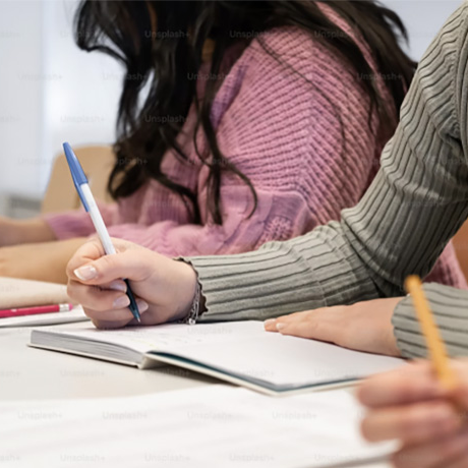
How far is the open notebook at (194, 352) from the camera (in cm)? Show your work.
Opposite edges: (30, 340), (402, 364)
True size ≈ 34.9 cm
Apparent size = √((402 − 30)² + (364 − 340)²) = 373 px
Focal length ≈ 830 px
Distance from the camera = focal length × true size ÷ apparent size = 830 × 34.9 ÷ 373 = 77.7 cm
